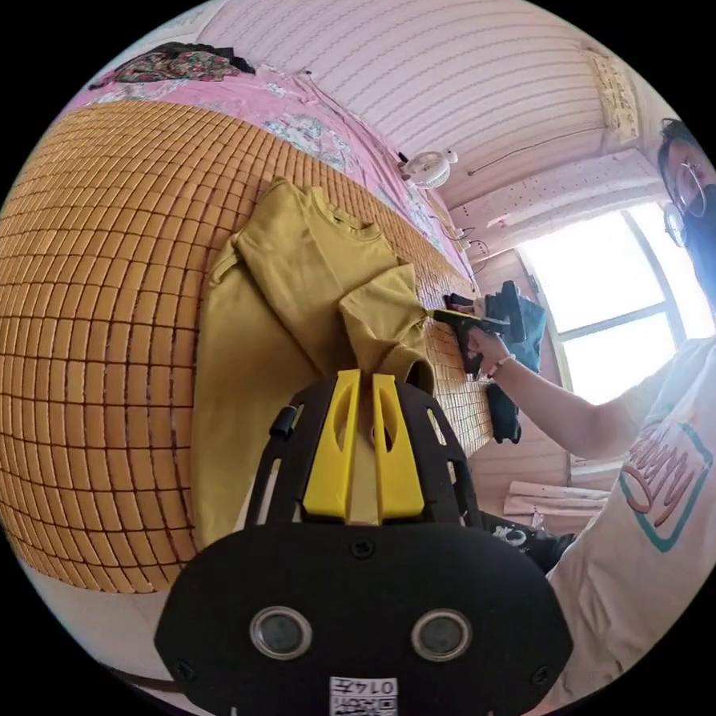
What's the depth to the deep yellow long sleeve shirt located at (288, 259), in cm? Digits only.
32.2
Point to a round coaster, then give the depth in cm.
not in frame
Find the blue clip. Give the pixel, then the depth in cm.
not in view
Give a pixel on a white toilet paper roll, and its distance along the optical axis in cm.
white toilet paper roll not visible
